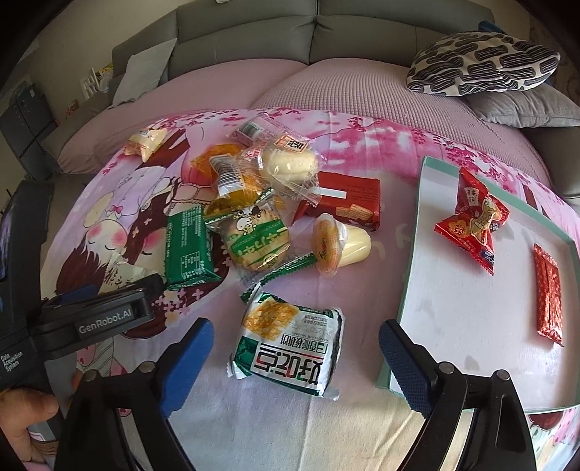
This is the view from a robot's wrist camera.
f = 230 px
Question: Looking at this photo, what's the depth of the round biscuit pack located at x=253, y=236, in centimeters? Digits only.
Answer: 17.1

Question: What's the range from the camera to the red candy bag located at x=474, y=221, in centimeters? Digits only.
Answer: 14.3

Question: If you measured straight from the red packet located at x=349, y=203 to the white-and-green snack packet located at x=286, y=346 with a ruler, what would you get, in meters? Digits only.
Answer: 0.122

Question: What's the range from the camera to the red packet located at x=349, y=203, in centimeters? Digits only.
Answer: 18.4

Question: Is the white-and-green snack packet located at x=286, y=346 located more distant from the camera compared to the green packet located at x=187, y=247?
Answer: no

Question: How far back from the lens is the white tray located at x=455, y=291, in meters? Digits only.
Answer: 0.146

